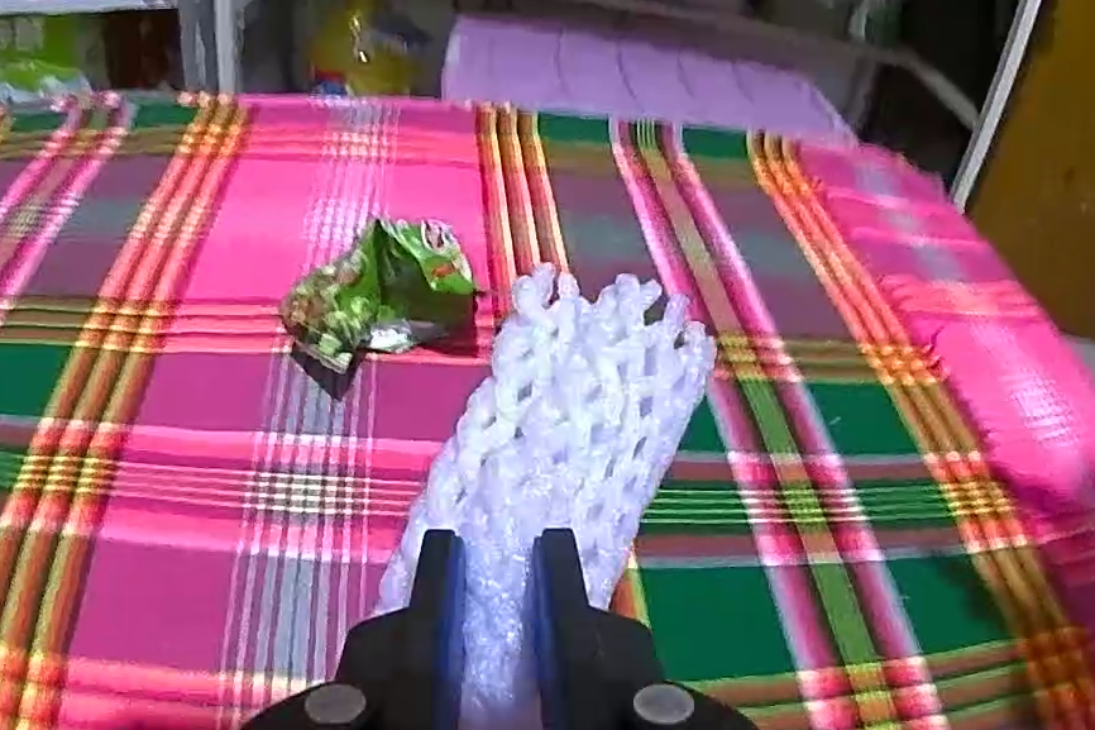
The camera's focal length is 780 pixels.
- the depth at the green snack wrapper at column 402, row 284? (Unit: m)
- Around 0.22 meters.
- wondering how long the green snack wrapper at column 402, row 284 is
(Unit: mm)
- I make the green snack wrapper at column 402, row 284 about 59 millimeters.
